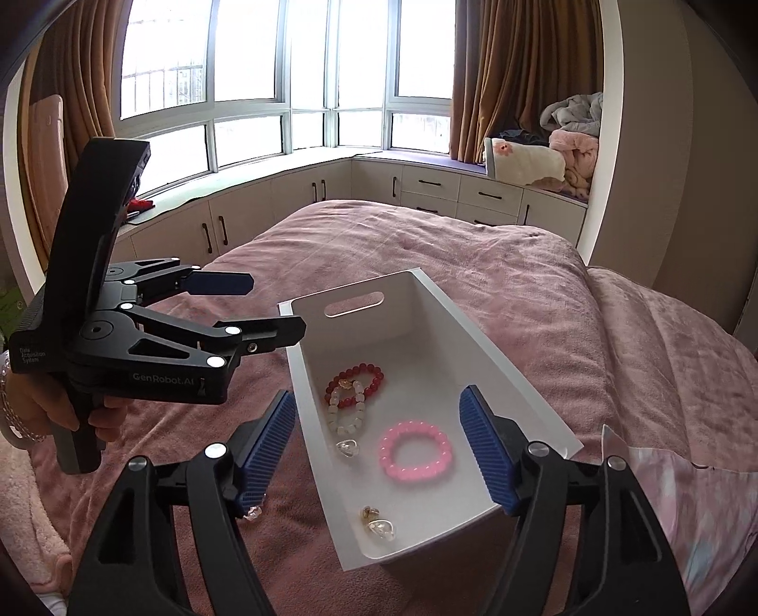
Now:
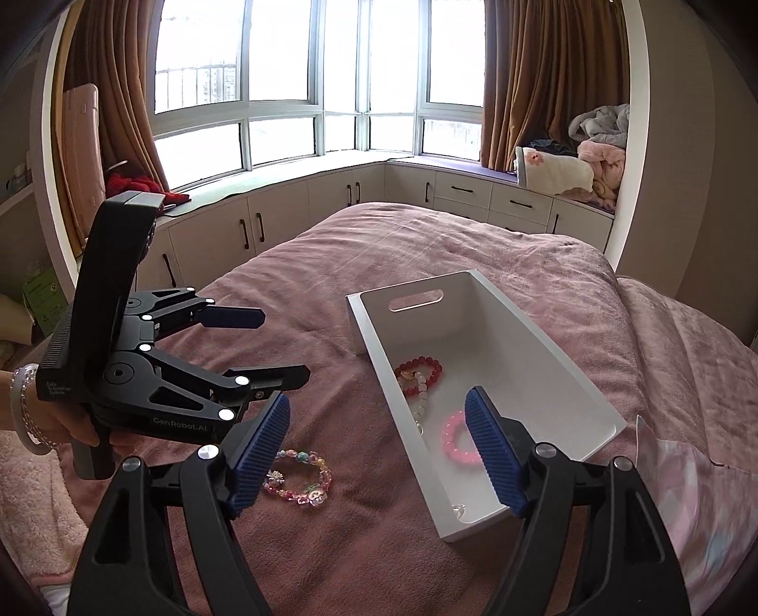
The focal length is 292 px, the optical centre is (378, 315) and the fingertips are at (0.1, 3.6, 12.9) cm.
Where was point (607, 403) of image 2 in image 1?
[555, 417]
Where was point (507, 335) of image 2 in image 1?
[448, 339]
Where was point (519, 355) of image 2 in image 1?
[461, 362]
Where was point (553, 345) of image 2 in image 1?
[495, 350]
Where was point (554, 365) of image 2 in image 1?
[496, 375]
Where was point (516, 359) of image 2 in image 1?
[458, 366]
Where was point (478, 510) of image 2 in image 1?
[416, 530]
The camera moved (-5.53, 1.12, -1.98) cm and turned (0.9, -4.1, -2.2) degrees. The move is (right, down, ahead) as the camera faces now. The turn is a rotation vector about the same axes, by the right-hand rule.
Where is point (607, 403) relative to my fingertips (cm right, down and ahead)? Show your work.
Same point in image 1: (555, 417)
Lens distortion: too large to triangulate
Depth by eye ~ 19.0 cm
Right of the camera ~ 20.2 cm
Down from the camera ~ 7.8 cm
From the fingertips = (right, down, depth) - fingertips = (20.2, 7.8, 19.0) - (0.1, 3.6, 12.9) = (20.1, 4.2, 6.1) cm
Between the fingers? no
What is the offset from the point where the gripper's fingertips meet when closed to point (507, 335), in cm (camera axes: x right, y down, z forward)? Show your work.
Same point in image 1: (448, 339)
Lens distortion: too large to triangulate
Depth by eye ~ 32.5 cm
Right of the camera ~ 15.4 cm
Down from the camera ~ 2.4 cm
From the fingertips = (right, down, depth) - fingertips = (15.4, 2.4, 32.5) - (0.1, 3.6, 12.9) = (15.3, -1.2, 19.6) cm
Between the fingers? no
